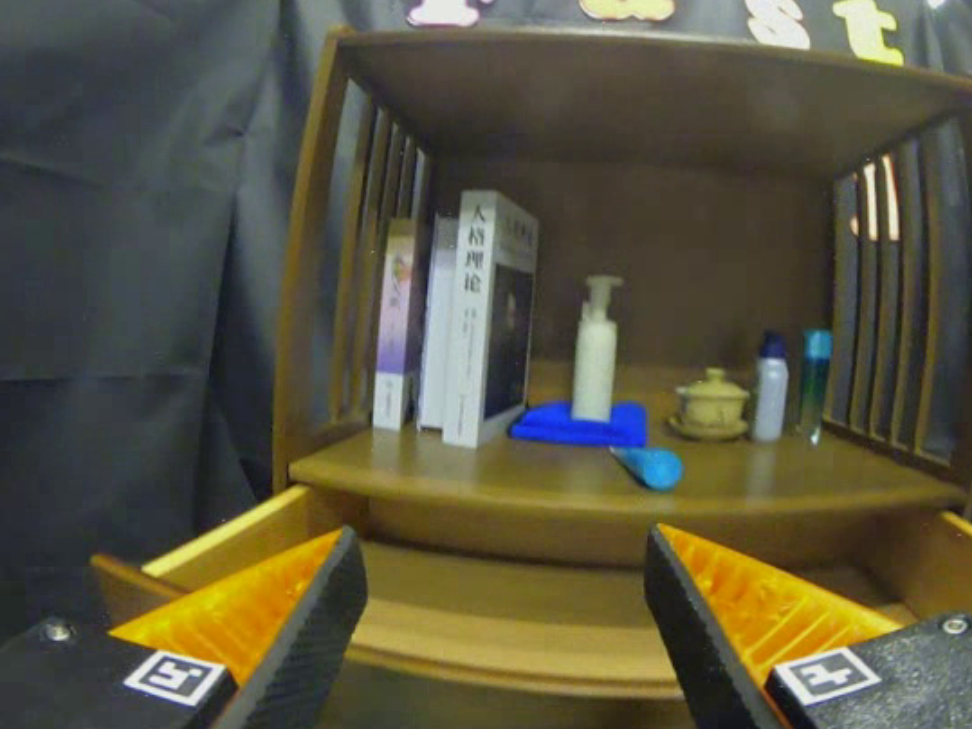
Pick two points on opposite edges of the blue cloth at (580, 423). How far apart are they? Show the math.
Actual size ≈ 13.6 cm
Endpoints: (515, 422), (646, 425)
Size in the image = √((646 − 515)² + (425 − 422)²) = 131 px
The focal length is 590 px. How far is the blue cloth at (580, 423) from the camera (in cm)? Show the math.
Depth = focal length × actual size / size in the image = 590 × 13.6 / 131 = 61.3 cm
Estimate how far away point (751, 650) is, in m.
0.081
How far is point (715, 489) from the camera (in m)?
0.417
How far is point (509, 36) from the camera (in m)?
0.404
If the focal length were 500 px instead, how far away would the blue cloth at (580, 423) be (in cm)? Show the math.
Depth = focal length × actual size / size in the image = 500 × 13.6 / 131 = 51.9 cm
